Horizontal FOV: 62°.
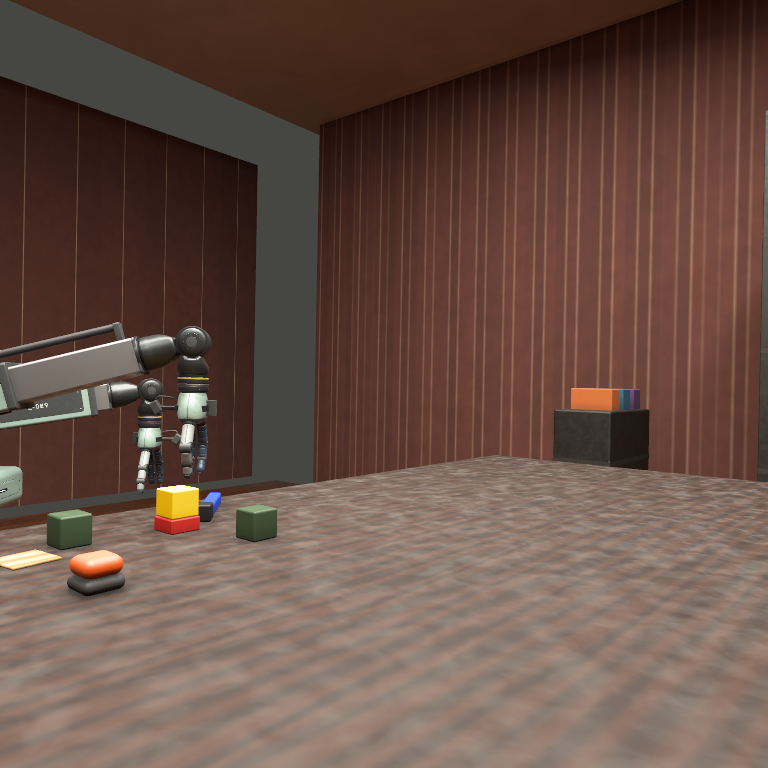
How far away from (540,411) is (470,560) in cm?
426.9

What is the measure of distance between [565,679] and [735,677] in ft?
0.521

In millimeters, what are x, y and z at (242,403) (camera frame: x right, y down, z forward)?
(-1882, 259, 8457)

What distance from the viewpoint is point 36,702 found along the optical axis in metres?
0.514

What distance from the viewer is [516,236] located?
17.120 ft

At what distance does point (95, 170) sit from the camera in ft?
22.589

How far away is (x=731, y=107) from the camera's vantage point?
4.219 meters

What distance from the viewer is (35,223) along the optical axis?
6.424 metres

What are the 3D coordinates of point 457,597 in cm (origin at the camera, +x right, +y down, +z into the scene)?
(9.1, 26.3, 78.4)

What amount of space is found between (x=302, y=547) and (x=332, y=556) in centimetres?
7.0

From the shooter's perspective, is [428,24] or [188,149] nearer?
[428,24]

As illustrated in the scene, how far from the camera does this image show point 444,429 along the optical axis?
5.653 m

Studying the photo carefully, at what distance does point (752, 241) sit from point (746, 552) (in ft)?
12.437

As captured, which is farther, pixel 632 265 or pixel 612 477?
pixel 632 265

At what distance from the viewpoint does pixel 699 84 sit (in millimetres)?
4345

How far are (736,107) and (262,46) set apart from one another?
355.4 centimetres

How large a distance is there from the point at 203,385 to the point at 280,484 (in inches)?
272.07

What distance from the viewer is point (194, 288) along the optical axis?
7861mm

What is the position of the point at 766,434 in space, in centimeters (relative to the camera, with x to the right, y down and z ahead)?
(155.2, 20.5, 257.9)

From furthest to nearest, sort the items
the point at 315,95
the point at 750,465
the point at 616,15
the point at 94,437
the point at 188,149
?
1. the point at 188,149
2. the point at 94,437
3. the point at 315,95
4. the point at 616,15
5. the point at 750,465

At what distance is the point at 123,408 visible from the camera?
7177 millimetres

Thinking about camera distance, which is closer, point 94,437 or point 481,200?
point 481,200

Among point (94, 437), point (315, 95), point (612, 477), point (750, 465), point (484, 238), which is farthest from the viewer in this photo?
point (94, 437)
